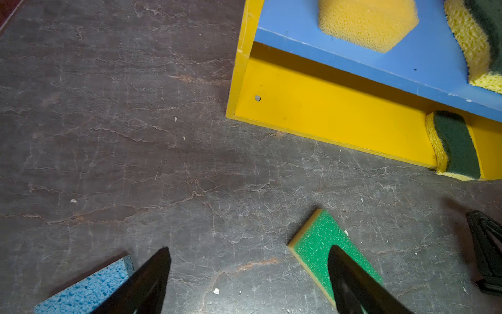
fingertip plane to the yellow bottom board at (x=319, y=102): 24 cm
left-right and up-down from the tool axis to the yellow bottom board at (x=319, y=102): right: 12 cm; up: 3 cm
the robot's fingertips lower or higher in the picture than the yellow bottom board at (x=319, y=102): lower
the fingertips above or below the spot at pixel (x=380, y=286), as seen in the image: above
